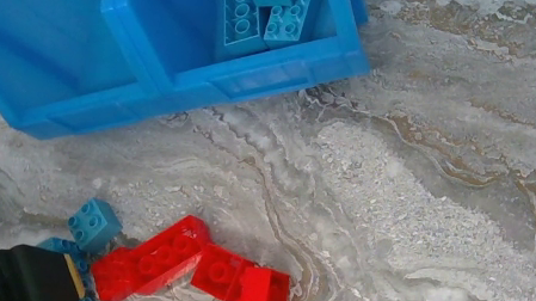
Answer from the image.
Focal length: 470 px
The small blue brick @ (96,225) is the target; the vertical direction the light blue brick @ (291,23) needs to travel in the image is down.
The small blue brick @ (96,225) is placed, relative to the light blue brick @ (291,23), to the left in this shot.
